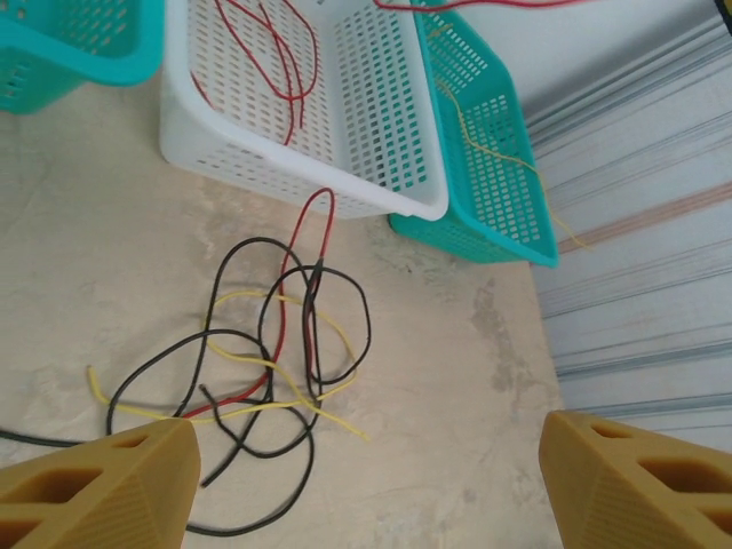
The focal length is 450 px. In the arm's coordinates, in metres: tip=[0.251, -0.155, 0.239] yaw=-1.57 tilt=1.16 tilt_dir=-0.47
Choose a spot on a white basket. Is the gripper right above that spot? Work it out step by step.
White basket: at (367, 143)
Going straight down, the gripper lands at: (55, 480)
Offset right in the picture ≈ 0.180 m
Offset up in the picture ≈ 0.331 m
Picture right, in the arm's axes = (cos(yaw), sin(yaw)) = (cos(-1.57), sin(-1.57)) = (0.001, -1.000)
Picture up, in the arm's axes = (-sin(yaw), cos(yaw)) = (1.000, 0.001)
Move = offset right × picture right + offset up × picture up = 0.180 × (0.001, -1.000) + 0.331 × (1.000, 0.001) = (0.331, -0.180) m
Goal = tip + move = (0.251, -0.155) + (0.331, -0.180) = (0.582, -0.335) m
Distance to move = √(0.331² + (-0.180)²) = 0.377 m
Lined up (within 0.02 m)? 0.377 ≥ 0.02, so no
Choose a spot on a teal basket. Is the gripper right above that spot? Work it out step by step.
Teal basket: at (60, 45)
Going straight down, the gripper lands at: (55, 480)
Offset right in the picture ≈ -0.078 m
Offset up in the picture ≈ 0.165 m
Picture right, in the arm's axes = (cos(yaw), sin(yaw)) = (cos(-1.57), sin(-1.57)) = (0.001, -1.000)
Picture up, in the arm's axes = (-sin(yaw), cos(yaw)) = (1.000, 0.001)
Move = offset right × picture right + offset up × picture up = -0.078 × (0.001, -1.000) + 0.165 × (1.000, 0.001) = (0.165, 0.078) m
Goal = tip + move = (0.251, -0.155) + (0.165, 0.078) = (0.416, -0.077) m
Distance to move = √(0.165² + 0.078²) = 0.183 m
Lined up (within 0.02 m)? 0.183 ≥ 0.02, so no
